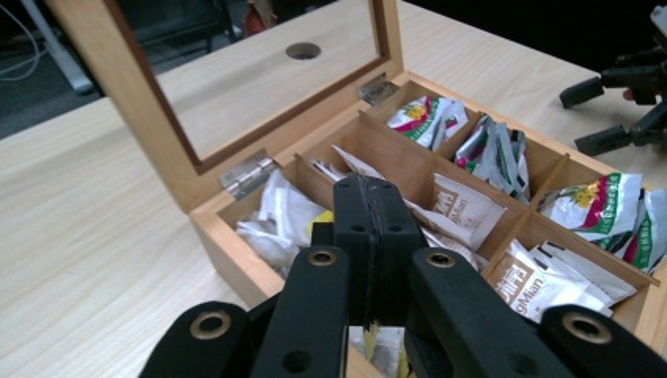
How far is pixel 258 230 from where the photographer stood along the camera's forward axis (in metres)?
0.202

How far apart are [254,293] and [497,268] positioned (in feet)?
0.484

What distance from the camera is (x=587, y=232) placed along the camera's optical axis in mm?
216

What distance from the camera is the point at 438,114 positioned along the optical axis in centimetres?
29.0

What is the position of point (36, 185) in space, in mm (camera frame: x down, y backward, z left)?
(-4, -315, 276)

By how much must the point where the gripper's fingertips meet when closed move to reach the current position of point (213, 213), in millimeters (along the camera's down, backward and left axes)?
(7, -94, 83)

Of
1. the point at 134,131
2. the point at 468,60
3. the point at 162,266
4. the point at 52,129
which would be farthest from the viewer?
the point at 468,60

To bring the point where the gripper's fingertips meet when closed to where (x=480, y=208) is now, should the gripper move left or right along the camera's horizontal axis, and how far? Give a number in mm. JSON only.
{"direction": "right", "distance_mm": 89}

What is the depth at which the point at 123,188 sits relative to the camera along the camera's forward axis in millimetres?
315

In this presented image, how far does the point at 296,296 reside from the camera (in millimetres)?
62

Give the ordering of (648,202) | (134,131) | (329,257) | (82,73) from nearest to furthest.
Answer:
(329,257) → (134,131) → (648,202) → (82,73)

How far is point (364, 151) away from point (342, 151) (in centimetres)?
3.1

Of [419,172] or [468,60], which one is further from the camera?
[468,60]

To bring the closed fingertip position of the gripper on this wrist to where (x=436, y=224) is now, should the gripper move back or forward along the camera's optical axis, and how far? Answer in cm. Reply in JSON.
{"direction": "forward", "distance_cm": 10.8}

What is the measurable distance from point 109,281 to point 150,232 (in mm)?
47

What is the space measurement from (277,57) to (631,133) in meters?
0.331

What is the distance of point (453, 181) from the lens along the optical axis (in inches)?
9.09

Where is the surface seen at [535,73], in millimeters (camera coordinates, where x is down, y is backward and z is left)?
(-157, -460, -274)

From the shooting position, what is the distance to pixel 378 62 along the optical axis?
0.296 metres

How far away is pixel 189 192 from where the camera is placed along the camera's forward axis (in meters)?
0.207

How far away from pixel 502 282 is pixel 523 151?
103 millimetres

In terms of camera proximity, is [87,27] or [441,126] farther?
[441,126]

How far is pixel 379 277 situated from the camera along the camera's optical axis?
0.276ft

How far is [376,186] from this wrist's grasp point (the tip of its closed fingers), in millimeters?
15

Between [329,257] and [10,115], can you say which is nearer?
[329,257]

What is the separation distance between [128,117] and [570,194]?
0.283 metres

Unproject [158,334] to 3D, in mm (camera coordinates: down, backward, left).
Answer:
(100, -232, 120)
